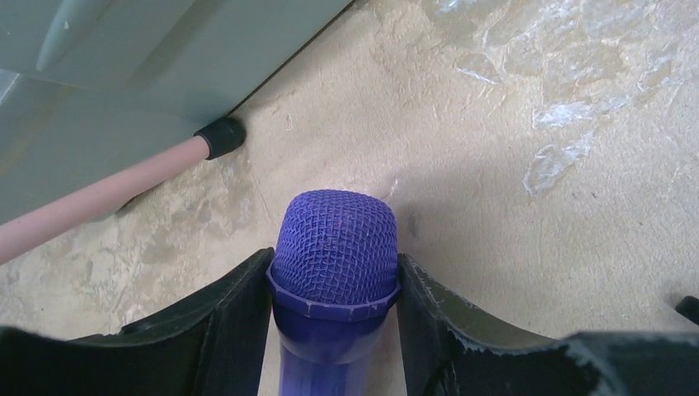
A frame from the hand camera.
1. Please say distance from gripper finger tip until the purple microphone seen at (334, 243). In cm, please.
3.1 cm
